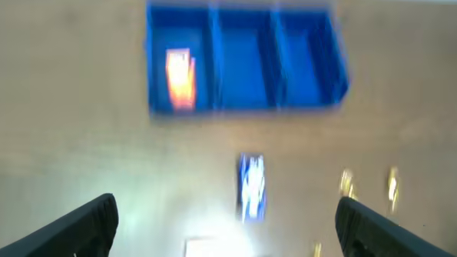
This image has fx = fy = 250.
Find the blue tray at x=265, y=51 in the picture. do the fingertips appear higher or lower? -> Lower.
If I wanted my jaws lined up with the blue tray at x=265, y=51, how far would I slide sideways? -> Right: 2.0 in.
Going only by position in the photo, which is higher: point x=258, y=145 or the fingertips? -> Point x=258, y=145.
